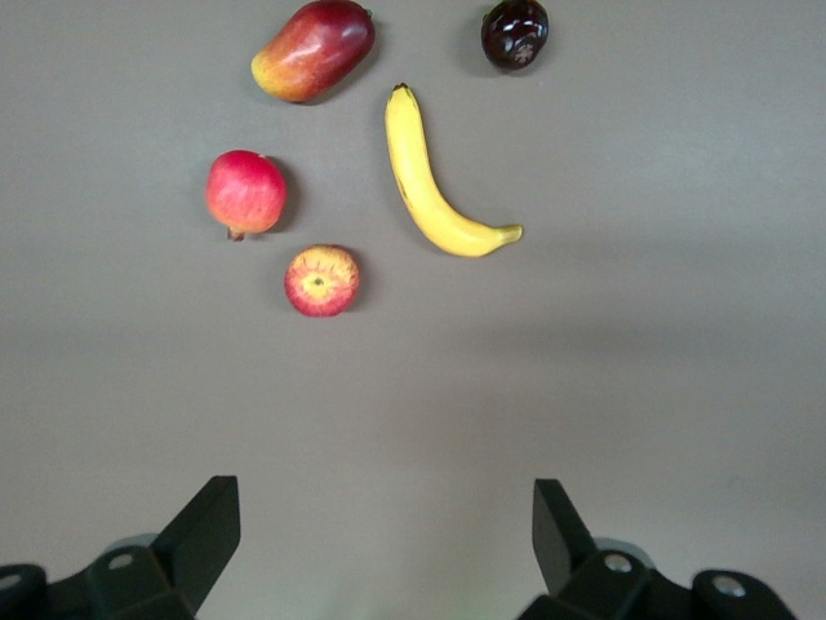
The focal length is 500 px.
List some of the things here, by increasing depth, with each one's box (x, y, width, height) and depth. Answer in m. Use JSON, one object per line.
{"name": "red yellow apple", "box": [252, 0, 124, 102], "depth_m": 0.447}
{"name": "red yellow apple", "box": [205, 150, 82, 92], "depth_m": 0.461}
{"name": "red yellow apple", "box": [284, 244, 76, 72], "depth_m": 0.485}
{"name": "yellow banana", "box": [385, 84, 138, 173], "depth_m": 0.493}

